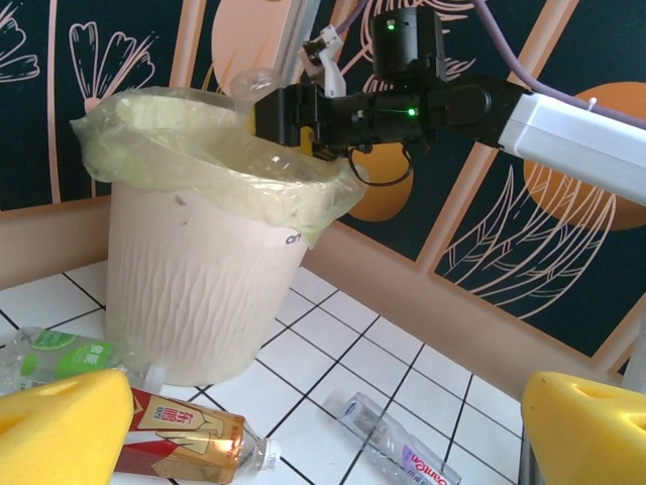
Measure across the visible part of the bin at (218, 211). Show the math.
Actual size: about 26.5 cm
Edges: (84, 159), (286, 293)
Size in the image = sqrt((286 - 84)^2 + (293 - 159)^2) = 242 px
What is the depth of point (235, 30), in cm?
68.3
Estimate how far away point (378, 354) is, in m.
0.69
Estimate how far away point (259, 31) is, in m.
0.73
